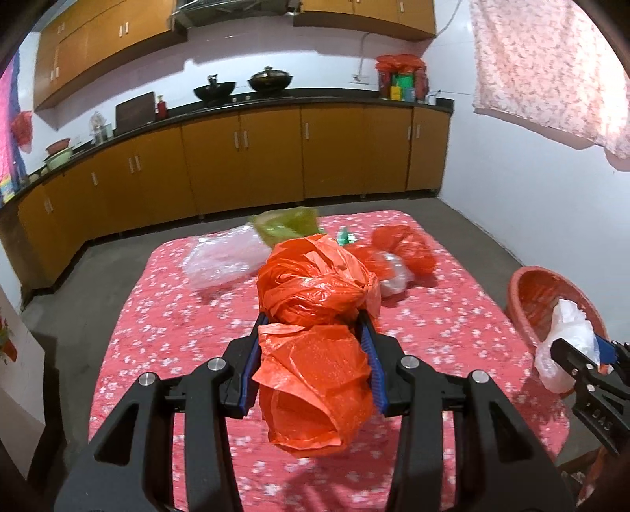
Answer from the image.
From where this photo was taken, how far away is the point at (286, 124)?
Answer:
4.3 ft
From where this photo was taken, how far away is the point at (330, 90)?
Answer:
5.5 ft
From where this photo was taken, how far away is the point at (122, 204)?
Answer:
4.3 ft
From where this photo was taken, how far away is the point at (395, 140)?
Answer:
4.9 ft
